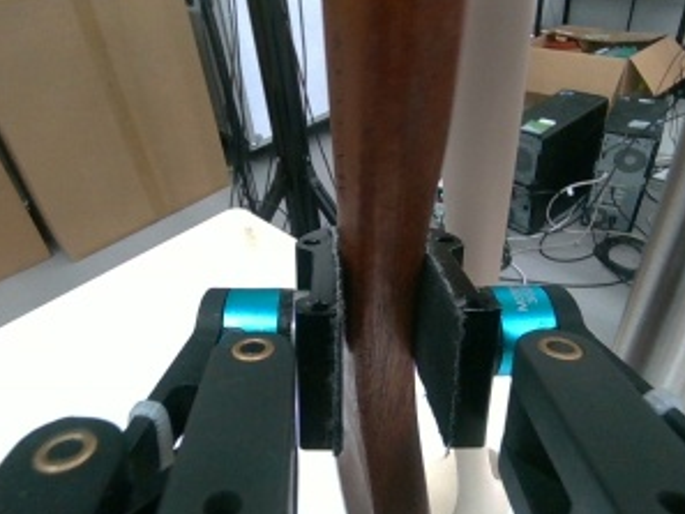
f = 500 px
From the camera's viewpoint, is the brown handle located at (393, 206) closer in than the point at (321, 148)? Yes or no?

Yes

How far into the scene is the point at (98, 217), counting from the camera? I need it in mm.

1868 mm, roughly.

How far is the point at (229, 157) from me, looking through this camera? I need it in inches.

It's roughly 88.9 in from the lens.

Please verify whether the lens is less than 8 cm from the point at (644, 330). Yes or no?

No

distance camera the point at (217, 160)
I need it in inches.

The depth is 84.4 in.

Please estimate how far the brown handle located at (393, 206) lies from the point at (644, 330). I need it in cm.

Straight line: 6.5 cm.

